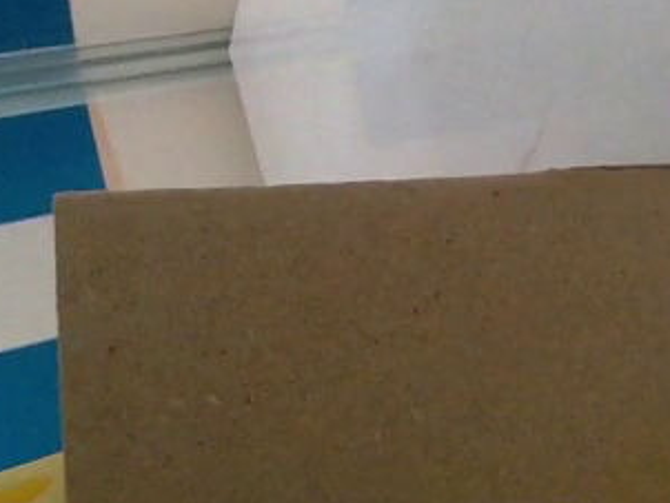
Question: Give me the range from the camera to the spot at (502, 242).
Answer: 0.090 m

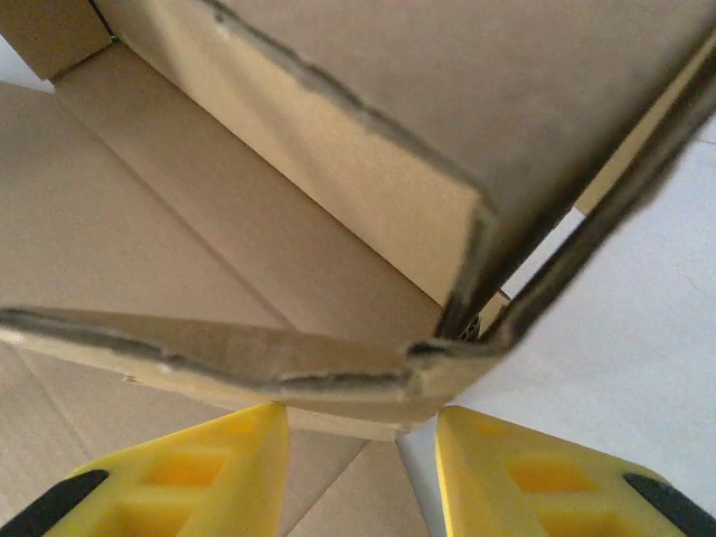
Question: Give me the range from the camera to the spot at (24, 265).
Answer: 0.237 m

